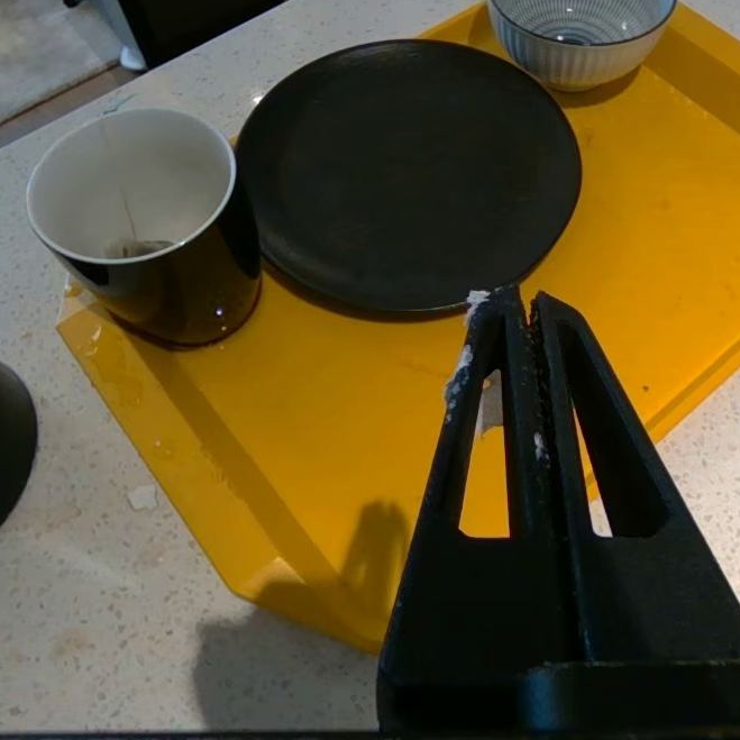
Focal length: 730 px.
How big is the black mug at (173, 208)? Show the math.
True span: about 8.7 cm
Edges: (90, 291), (232, 150)
Apparent span = sqrt((232 - 90)^2 + (291 - 150)^2) = 200 px
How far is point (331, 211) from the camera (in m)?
0.420
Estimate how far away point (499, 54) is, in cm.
49.8
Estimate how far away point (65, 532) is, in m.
0.347
